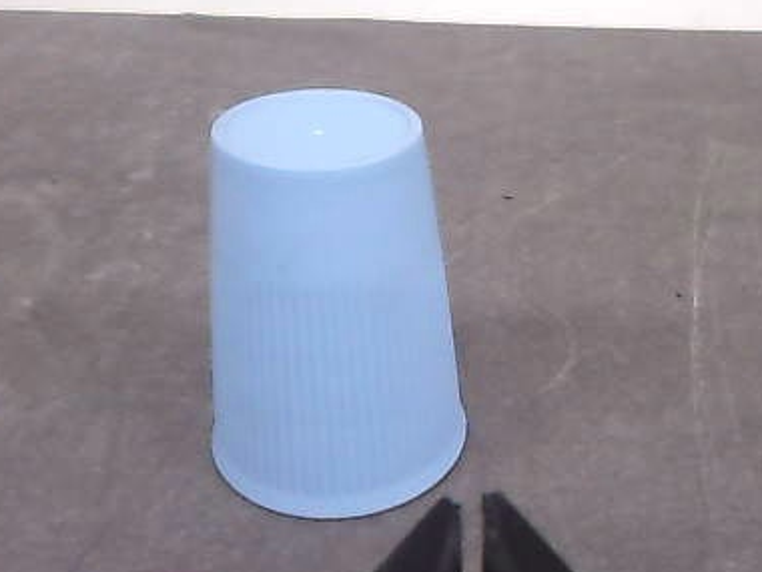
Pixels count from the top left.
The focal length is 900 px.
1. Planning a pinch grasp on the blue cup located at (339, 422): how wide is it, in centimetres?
Approx. 6.8 cm
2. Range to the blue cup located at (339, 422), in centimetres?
Approx. 25.7 cm
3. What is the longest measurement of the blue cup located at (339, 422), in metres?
Approx. 0.125 m
